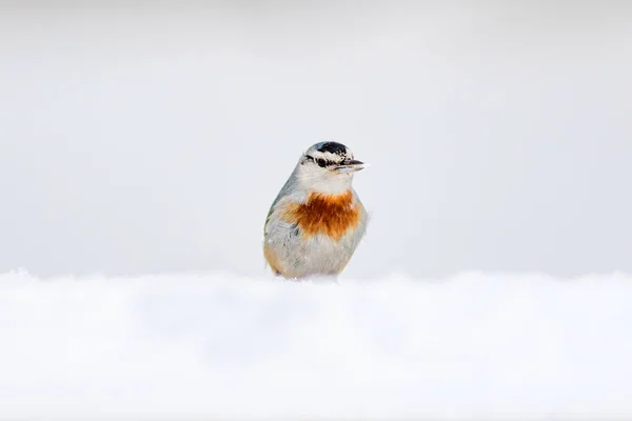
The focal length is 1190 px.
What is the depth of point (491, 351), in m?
0.410
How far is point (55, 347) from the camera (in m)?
0.413
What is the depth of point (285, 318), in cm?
41.9
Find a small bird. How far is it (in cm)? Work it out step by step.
Location: (316, 216)
Edges: (295, 278), (340, 143)
Size in pixels = √((340 - 295)² + (278 - 143)²) = 142 px
Real size ≈ 8.0 cm
Distance = focal length × real size / size in pixels = 1190 × 8.0 / 142 = 67.0 cm
